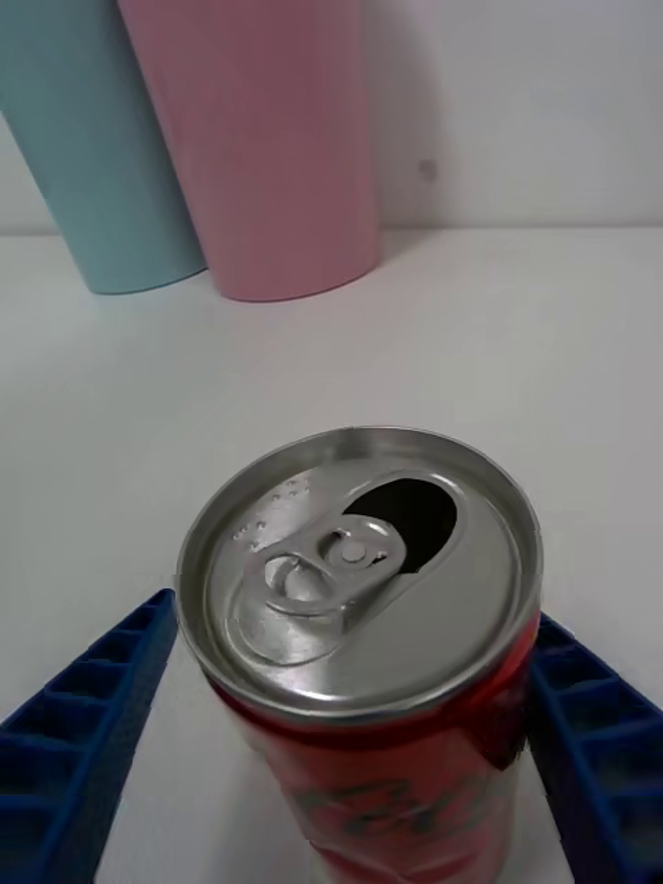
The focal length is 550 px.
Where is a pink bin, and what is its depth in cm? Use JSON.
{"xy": [268, 133], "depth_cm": 34.8}
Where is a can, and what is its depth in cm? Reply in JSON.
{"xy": [383, 630], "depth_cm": 7.0}
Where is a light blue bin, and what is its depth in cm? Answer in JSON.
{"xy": [76, 100], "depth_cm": 40.0}
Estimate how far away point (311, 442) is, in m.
0.098
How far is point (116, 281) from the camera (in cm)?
49.2
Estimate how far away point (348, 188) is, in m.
0.387
